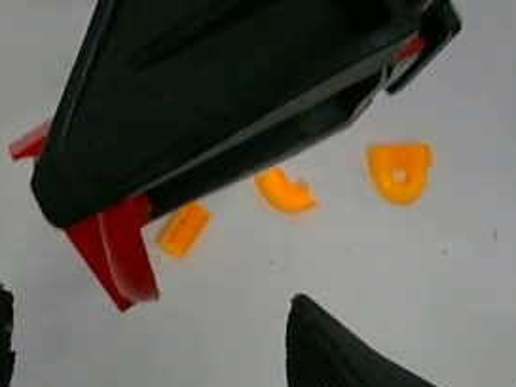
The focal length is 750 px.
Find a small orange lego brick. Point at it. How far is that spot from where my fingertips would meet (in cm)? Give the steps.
Where the fingertips would meet: pixel (146, 305), depth ≈ 14.9 cm
Small orange lego brick: pixel (181, 236), depth ≈ 41.3 cm
Ahead = object depth − fingertip depth = 41.3 − 14.9 = 26.4 cm
Right of the fingertips ≈ 0.9 cm
Down from the fingertips ≈ -0.7 cm
Total distance = √(ahead² + right² + down²) = √(26.4² + 0.9² + (-0.7)²) = 26.4 cm
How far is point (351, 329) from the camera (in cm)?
46.0
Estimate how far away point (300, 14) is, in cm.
14.9
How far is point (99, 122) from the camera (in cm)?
15.0
